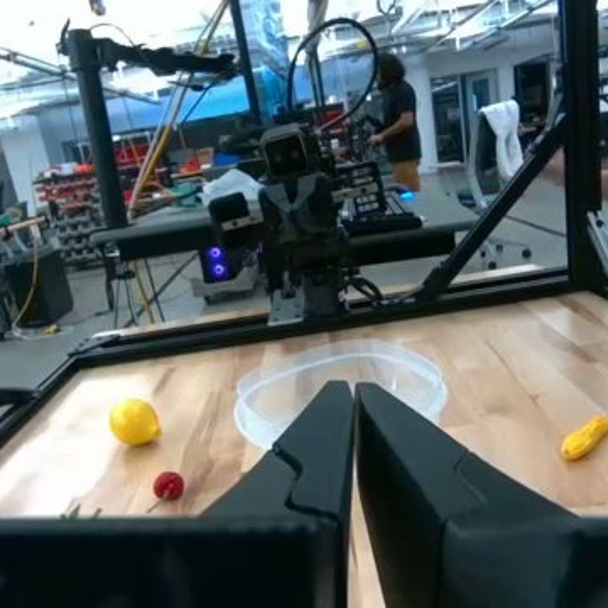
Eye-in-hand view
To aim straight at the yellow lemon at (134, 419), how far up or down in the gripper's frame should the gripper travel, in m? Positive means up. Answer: -0.215
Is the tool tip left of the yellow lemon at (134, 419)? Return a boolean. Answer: false
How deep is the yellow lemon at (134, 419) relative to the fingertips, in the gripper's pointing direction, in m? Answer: 0.347
